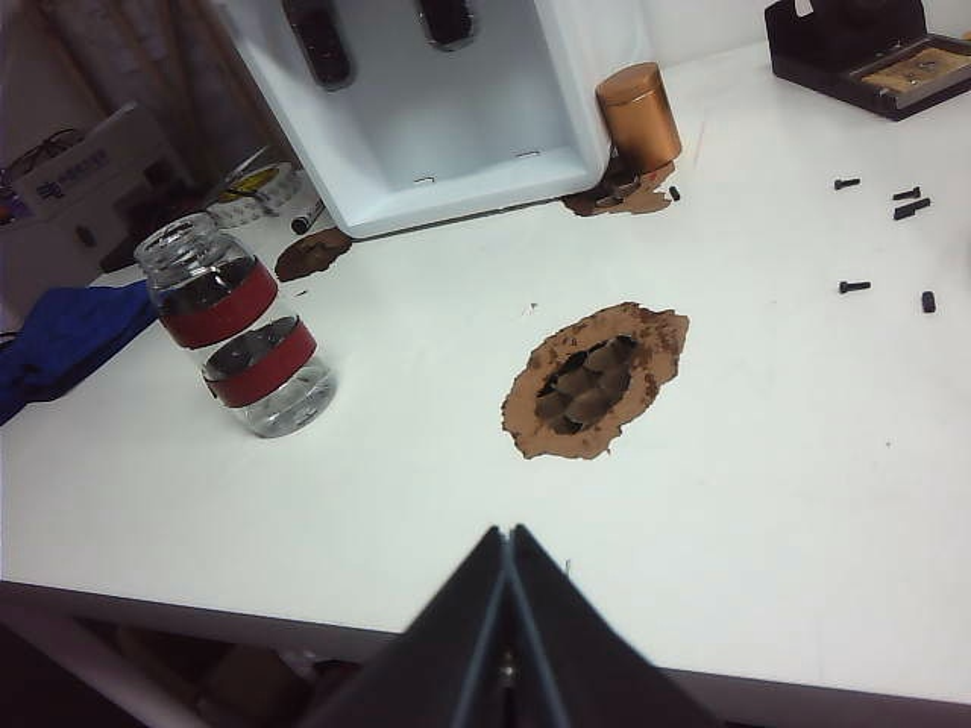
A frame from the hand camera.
A puck slides from the blue cloth @ (76,326) horizontally toward the right border of the image. Will it go over the image's central vertical line? -> yes
To put the bottle @ (214,294) dead centre, is aiming the camera a bit more to the right the correct fix? -> no
Should a rope on the blue cloth @ (76,326) be pulled leftwards to centre it in the frame? -> no
